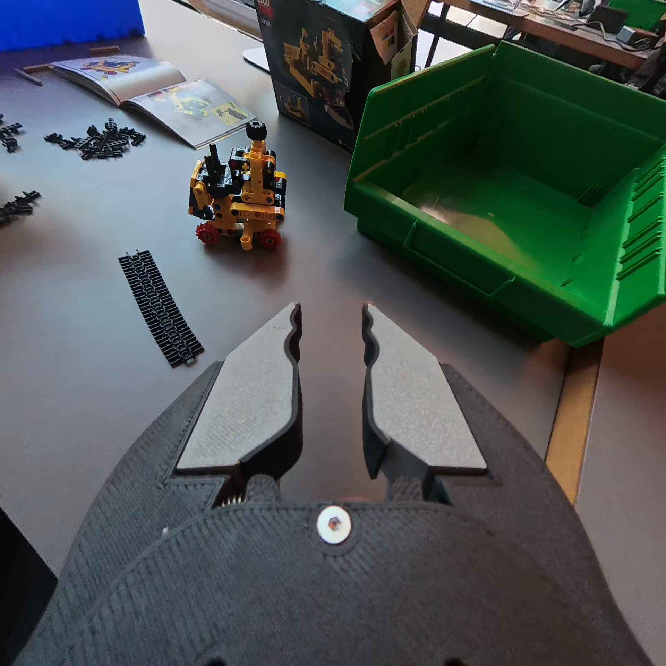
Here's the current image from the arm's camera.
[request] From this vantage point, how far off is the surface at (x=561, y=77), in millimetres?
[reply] 303 millimetres.
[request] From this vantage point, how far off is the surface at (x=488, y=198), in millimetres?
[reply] 327 millimetres.
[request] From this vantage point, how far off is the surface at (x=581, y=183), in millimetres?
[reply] 345 millimetres.
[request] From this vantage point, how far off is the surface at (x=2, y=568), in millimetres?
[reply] 125 millimetres.
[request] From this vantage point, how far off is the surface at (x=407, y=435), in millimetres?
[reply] 70 millimetres.
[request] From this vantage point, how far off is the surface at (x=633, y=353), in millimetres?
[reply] 198 millimetres.
